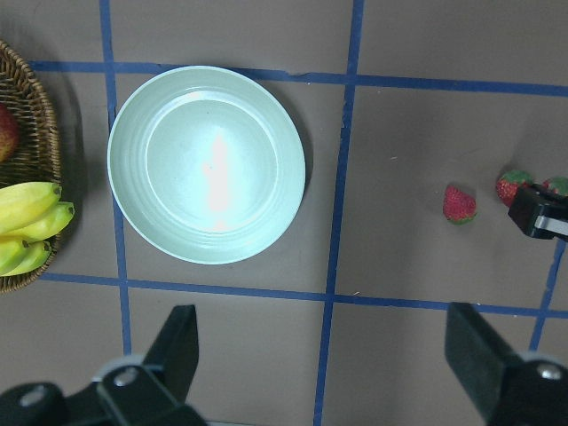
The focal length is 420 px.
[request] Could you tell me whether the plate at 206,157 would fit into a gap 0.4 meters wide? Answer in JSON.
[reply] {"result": true}
